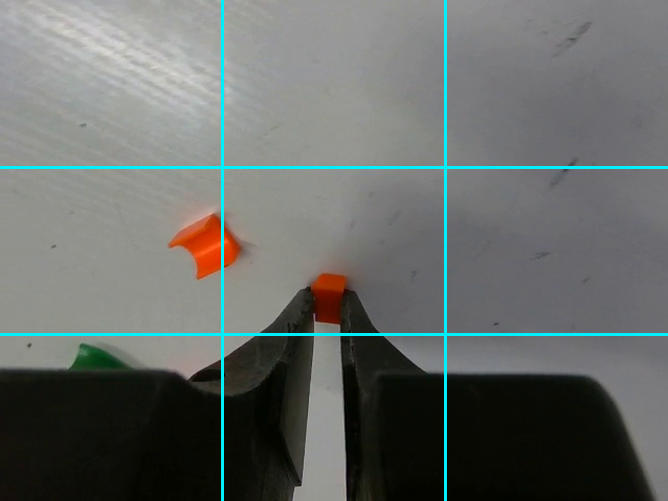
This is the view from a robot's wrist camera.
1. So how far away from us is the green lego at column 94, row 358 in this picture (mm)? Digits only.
173
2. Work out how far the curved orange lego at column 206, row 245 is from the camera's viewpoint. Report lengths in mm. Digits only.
136
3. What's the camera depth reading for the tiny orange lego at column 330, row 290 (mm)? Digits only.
141
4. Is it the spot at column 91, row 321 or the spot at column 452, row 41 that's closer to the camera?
spot at column 452, row 41
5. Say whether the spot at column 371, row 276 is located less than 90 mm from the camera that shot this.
No
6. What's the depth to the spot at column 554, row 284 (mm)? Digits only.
141
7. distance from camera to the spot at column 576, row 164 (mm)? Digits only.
118
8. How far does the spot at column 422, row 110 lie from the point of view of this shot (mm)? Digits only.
113
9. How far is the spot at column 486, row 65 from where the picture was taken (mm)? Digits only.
105
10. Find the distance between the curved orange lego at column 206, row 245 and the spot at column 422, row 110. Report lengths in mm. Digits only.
80
